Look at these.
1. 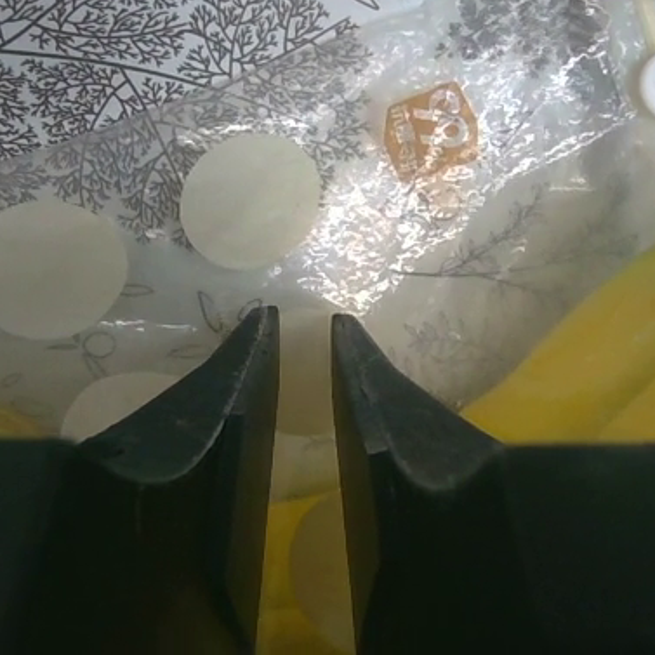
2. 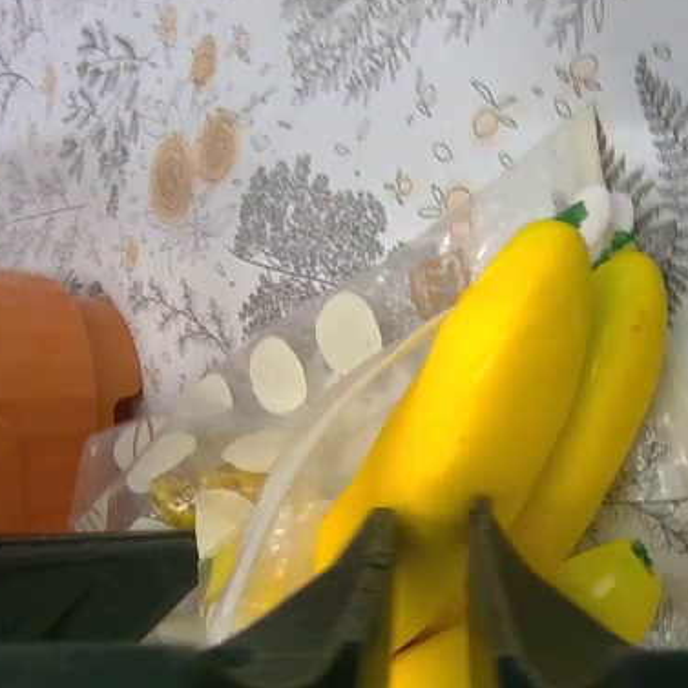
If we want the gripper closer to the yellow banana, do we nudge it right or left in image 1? right
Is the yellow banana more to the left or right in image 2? right
